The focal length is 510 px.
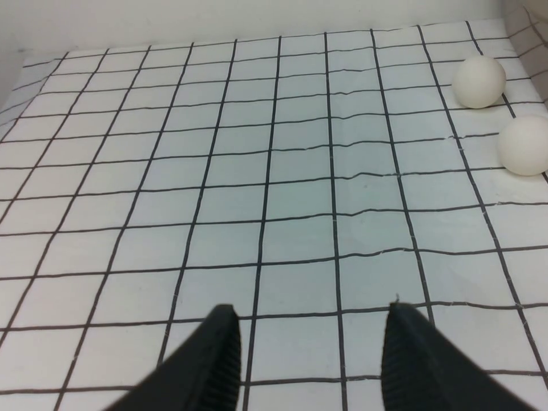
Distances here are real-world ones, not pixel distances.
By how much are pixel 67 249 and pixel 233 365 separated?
0.27m

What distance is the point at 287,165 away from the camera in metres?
0.38

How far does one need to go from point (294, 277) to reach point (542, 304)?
133mm

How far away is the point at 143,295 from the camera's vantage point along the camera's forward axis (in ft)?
1.00

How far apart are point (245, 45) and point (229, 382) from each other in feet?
1.54

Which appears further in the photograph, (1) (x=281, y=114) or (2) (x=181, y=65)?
(2) (x=181, y=65)

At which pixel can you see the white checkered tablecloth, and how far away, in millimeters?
(286, 189), 358 millimeters

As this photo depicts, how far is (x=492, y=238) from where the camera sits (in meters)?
0.30

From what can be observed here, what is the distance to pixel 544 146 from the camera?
317mm

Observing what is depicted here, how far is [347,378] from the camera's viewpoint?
24.9 centimetres

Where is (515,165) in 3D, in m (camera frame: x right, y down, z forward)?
(0.157, -0.026, 0.329)

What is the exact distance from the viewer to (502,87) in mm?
389

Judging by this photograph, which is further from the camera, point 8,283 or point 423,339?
point 8,283

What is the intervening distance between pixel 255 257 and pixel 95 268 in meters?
0.10

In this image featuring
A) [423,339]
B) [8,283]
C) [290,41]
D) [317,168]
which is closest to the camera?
[423,339]

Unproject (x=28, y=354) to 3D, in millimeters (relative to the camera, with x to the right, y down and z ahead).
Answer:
(-131, 80, 283)

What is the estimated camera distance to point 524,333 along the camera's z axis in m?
0.25

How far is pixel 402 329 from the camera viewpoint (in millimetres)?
99
